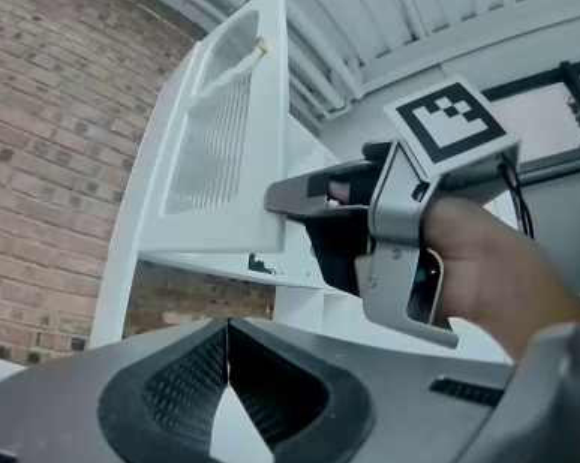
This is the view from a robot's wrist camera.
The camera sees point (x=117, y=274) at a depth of 366 mm.
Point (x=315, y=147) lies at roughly 1064 mm from the camera.
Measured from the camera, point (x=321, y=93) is 1469 mm away.
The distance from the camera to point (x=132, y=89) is 605 mm.
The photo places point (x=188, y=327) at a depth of 92 mm.
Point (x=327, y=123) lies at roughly 1876 mm from the camera.
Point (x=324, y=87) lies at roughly 1399 mm from the camera.
